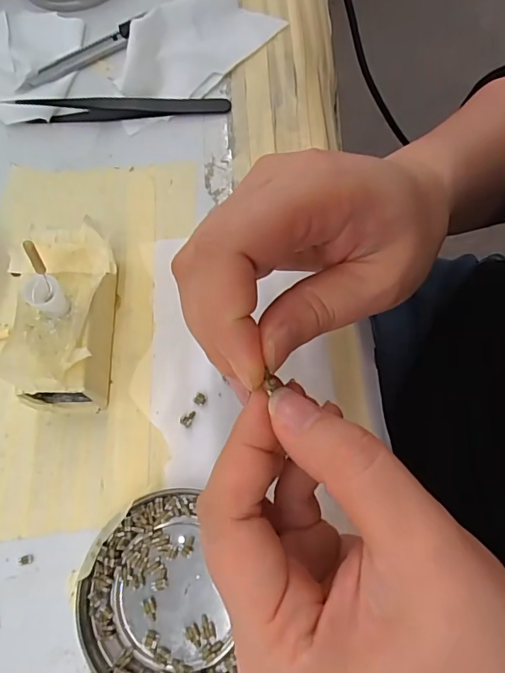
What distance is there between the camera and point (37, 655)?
0.191 m

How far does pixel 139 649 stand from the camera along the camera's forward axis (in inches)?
7.46

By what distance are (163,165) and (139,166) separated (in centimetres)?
1.5

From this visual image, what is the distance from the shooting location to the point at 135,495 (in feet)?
0.685

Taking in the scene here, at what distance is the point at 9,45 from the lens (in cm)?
29.1

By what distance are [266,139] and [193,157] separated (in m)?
0.044

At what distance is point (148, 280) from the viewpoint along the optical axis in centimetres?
24.5

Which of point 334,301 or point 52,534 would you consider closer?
point 334,301

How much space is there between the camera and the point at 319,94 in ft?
0.933

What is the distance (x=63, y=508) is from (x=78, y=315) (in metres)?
0.087

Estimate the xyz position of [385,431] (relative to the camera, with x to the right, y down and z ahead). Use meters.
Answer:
(0.063, 0.045, 0.221)

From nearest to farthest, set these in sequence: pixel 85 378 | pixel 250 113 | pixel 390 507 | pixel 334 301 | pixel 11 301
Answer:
1. pixel 390 507
2. pixel 334 301
3. pixel 85 378
4. pixel 11 301
5. pixel 250 113

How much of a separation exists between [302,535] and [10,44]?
13.06 inches

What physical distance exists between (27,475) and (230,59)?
26.3 centimetres

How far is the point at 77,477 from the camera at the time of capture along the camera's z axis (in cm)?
21.3

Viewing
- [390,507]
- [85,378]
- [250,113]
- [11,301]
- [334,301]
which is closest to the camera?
[390,507]

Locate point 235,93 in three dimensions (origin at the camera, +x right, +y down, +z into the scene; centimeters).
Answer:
(-1.1, -14.8, 28.2)

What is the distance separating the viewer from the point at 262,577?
0.410 ft

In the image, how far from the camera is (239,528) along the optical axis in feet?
0.422

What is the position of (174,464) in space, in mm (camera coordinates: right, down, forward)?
(-36, 59, 213)

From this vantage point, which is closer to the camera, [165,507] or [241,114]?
[165,507]

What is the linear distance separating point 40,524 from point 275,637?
13.3 cm

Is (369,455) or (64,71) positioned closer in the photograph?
(369,455)
